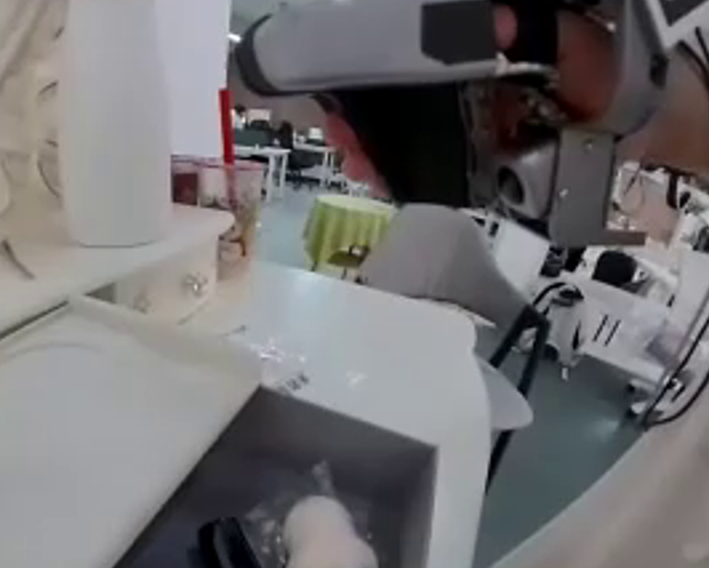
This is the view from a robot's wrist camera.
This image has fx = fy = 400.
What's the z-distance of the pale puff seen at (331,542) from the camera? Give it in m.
0.150 m.

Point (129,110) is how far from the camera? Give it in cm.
27.0 cm.

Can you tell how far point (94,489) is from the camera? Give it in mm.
115 mm.

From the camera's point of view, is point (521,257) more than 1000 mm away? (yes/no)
Yes.

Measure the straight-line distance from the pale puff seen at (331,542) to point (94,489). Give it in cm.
10.2 cm.

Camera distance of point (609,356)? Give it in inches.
105.5 in.

